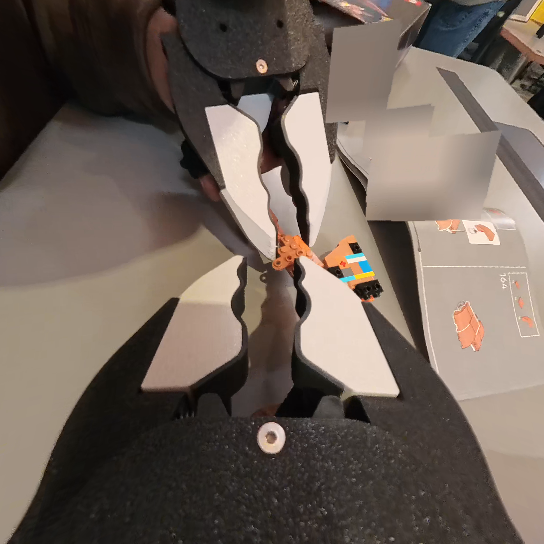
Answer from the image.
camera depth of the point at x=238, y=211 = 0.140 m.
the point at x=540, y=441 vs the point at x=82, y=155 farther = The point at x=82, y=155.
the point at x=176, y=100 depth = 0.117 m.
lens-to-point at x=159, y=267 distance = 0.174 m.
